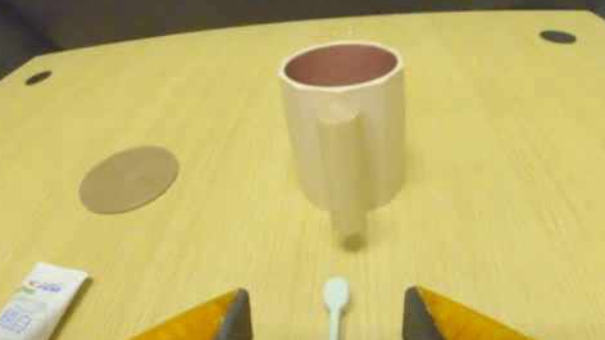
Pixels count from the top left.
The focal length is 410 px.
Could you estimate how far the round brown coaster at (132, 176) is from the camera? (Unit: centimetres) 31.2
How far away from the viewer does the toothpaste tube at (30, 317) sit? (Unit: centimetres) 16.3
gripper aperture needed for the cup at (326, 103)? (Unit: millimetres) 66
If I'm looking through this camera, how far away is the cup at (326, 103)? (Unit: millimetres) 212
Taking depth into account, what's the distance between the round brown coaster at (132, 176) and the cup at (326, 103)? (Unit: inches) 8.0
